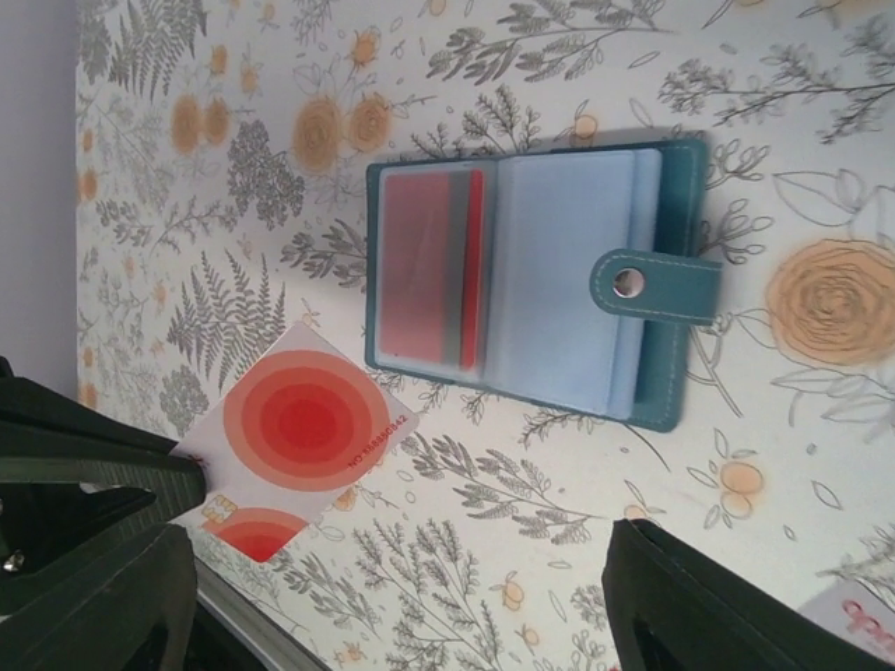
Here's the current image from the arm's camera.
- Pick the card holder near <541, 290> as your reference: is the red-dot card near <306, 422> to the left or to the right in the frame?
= left
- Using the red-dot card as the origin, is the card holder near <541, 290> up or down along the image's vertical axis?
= up
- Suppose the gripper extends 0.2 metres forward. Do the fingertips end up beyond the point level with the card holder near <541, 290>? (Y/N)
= Y
